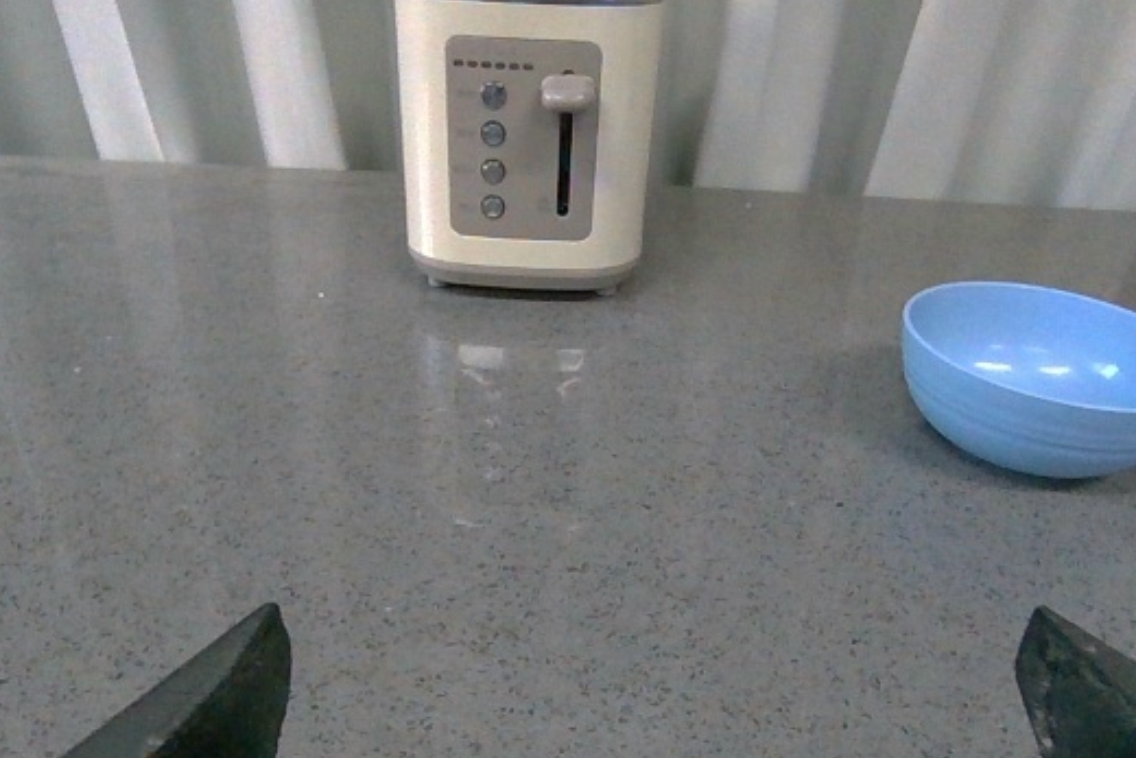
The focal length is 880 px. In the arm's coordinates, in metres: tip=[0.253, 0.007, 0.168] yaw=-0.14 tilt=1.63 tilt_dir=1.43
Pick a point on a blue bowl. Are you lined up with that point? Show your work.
Blue bowl: pixel (1075, 413)
Going straight down, the gripper lands: below the picture
Offset right in the picture: about 0.199 m
Offset up in the picture: about 0.234 m
Picture right, in the arm's axes = (cos(yaw), sin(yaw)) = (cos(-0.14), sin(-0.14)) = (0.990, -0.140)
Picture up, in the arm's axes = (-sin(yaw), cos(yaw)) = (0.140, 0.990)
Move = offset right * picture right + offset up * picture up = 0.199 * (0.990, -0.140) + 0.234 * (0.140, 0.990) = (0.230, 0.204) m
Goal = tip + move = (0.253, 0.007) + (0.230, 0.204) = (0.483, 0.211) m
Distance to move = sqrt(0.230^2 + 0.204^2) = 0.307 m
Lined up (within 0.02 m)? 0.307 >= 0.02, so no
